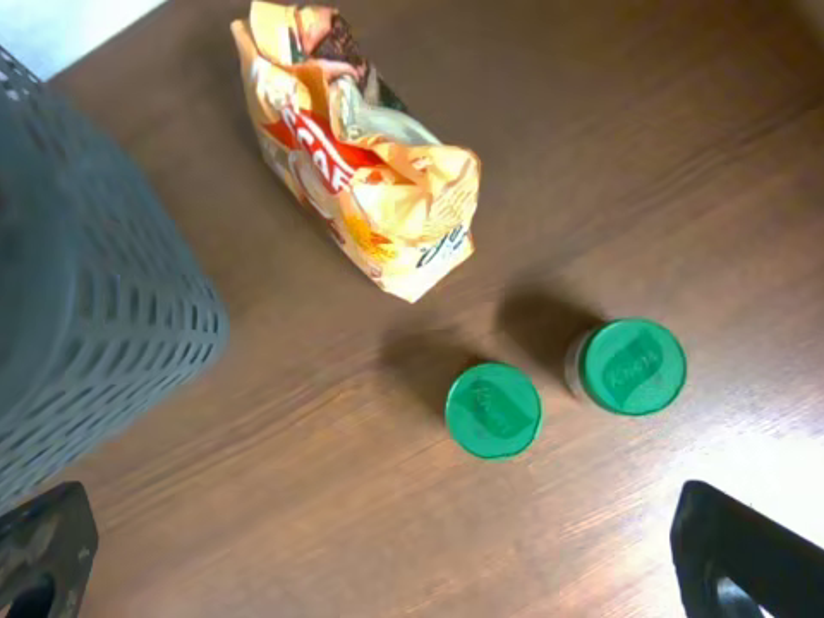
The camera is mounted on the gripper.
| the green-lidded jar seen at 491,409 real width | 64 millimeters |
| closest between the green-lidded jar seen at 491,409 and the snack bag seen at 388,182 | the snack bag |
